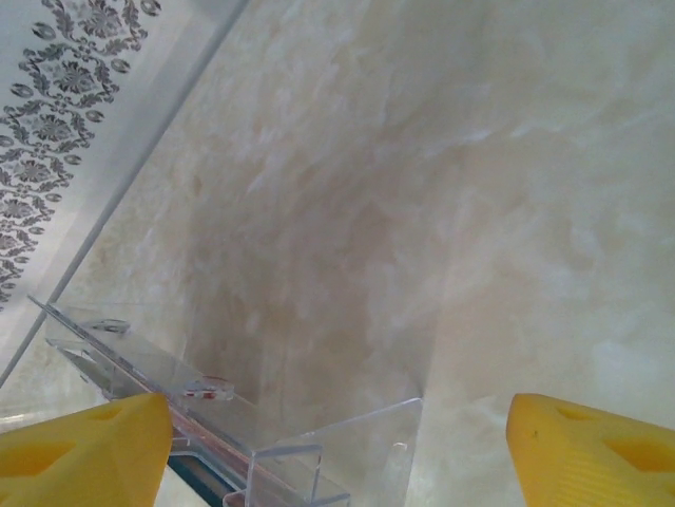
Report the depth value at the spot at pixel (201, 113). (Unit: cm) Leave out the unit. 34.2
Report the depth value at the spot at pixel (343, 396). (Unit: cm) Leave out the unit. 22.1
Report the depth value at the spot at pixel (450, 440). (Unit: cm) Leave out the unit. 18.0
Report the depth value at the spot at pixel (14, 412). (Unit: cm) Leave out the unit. 60.9
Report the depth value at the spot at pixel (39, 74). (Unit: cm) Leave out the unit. 33.6
